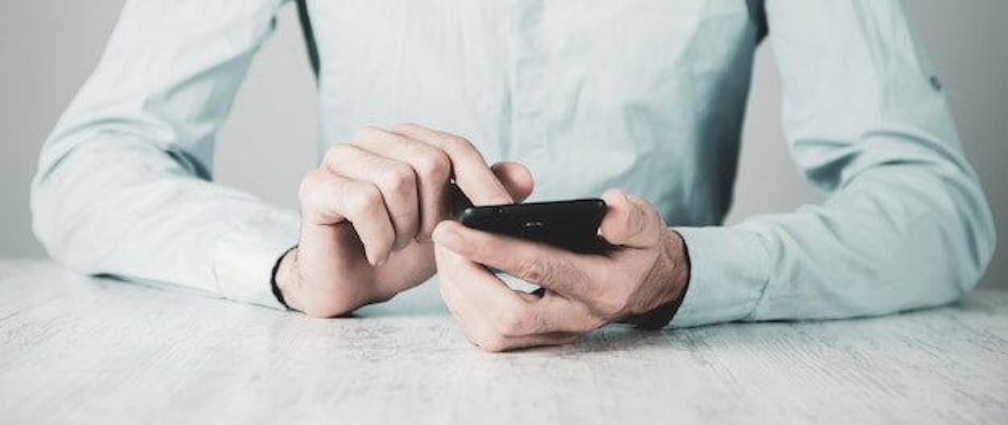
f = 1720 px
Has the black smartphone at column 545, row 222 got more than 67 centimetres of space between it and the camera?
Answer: yes
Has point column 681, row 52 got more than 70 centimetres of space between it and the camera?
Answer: yes
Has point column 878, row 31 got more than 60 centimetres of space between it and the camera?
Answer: yes
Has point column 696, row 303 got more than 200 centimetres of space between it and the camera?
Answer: no
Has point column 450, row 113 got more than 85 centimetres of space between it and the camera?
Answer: yes
